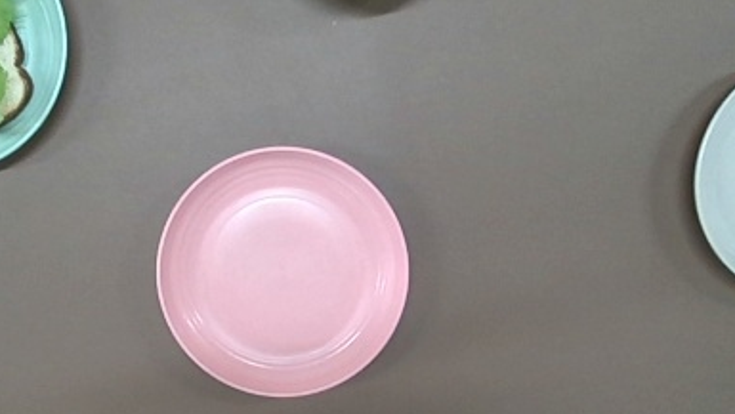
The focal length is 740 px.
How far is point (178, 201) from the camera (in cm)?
57.3
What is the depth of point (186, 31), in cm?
57.9
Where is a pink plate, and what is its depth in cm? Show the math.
Position in the image: (283, 254)
Opposite edges: (157, 271), (407, 271)
Apparent span = 407 - 157 = 250 px
Actual span: about 19.7 cm
Depth = focal length * actual span / apparent span = 740 * 19.7 / 250 = 58.3 cm
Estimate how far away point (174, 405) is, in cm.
61.7
